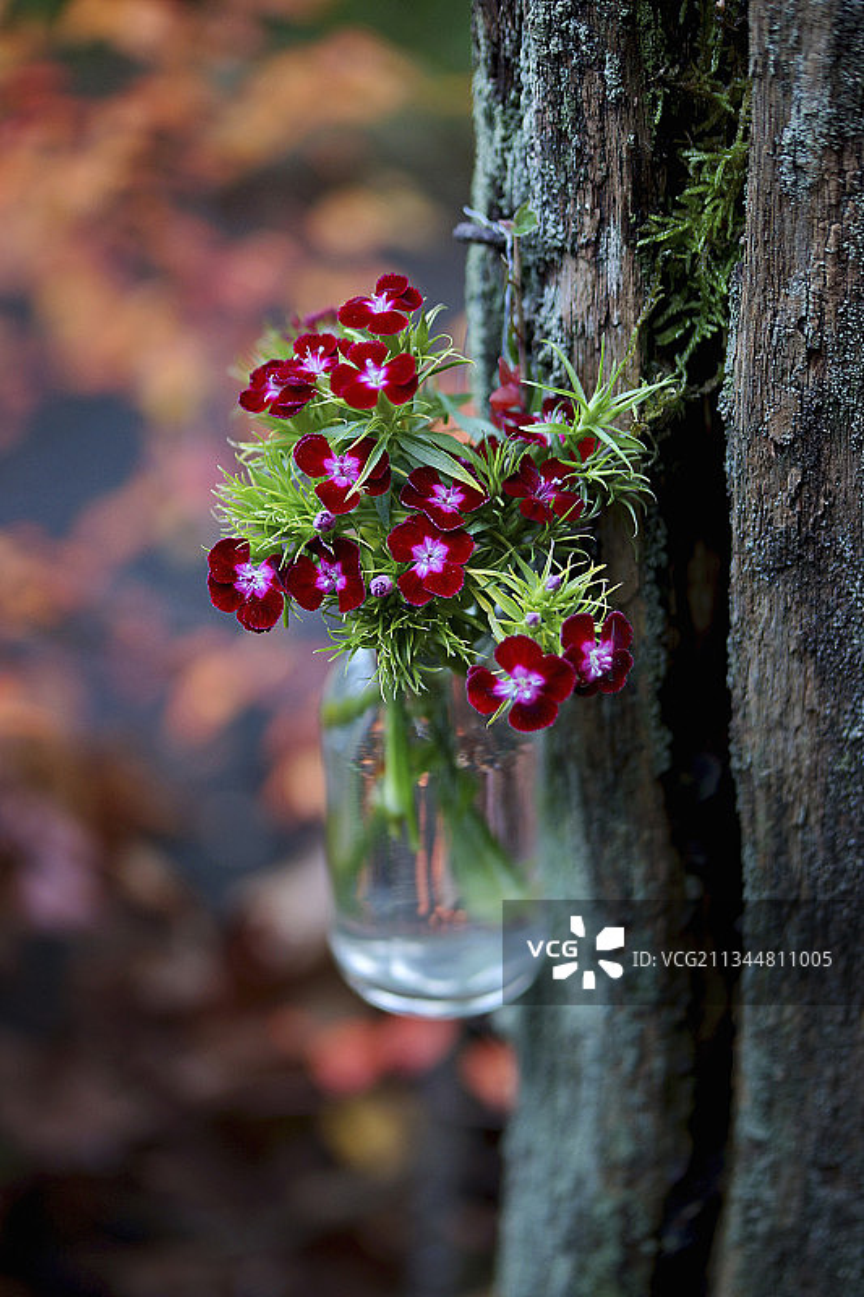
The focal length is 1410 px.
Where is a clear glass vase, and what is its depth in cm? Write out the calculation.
Pixel: (428, 845)
Edges: (370, 657), (457, 1014)
Size in the image = sqrt((457 - 370)^2 + (1014 - 657)^2) = 367 px
True size: about 10.0 cm
Depth = focal length * true size / size in the image = 1410 * 10.0 / 367 = 38.4 cm
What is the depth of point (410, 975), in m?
0.390
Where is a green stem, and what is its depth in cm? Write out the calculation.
Pixel: (399, 772)
Edges: (396, 694), (412, 850)
Size in the image = sqrt((412 - 396)^2 + (850 - 694)^2) = 157 px
True size: about 4.0 cm
Depth = focal length * true size / size in the image = 1410 * 4.0 / 157 = 35.9 cm
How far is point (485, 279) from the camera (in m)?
0.363
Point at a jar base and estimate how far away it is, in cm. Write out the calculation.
Pixel: (436, 970)
Edges: (339, 967), (535, 973)
Size in the image = sqrt((535 - 339)^2 + (973 - 967)^2) = 196 px
True size: about 5.4 cm
Depth = focal length * true size / size in the image = 1410 * 5.4 / 196 = 38.8 cm
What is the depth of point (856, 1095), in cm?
36.1
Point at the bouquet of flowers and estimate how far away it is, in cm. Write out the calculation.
Pixel: (430, 618)
Edges: (397, 274), (456, 1014)
Size in the image = sqrt((456 - 397)^2 + (1014 - 274)^2) = 742 px
True size: about 16.4 cm
Depth = focal length * true size / size in the image = 1410 * 16.4 / 742 = 31.2 cm
